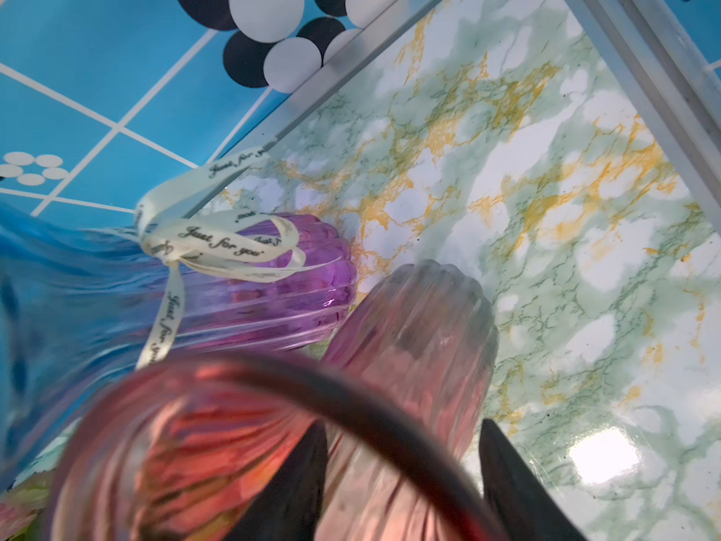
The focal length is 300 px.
Tell me the distance between the camera and point (317,497).
9.0 centimetres
Hey, which is nearer the camera, point (568,235) or point (384,37)?
point (568,235)
What's the camera's distance to point (665,92)?
19.7 centimetres
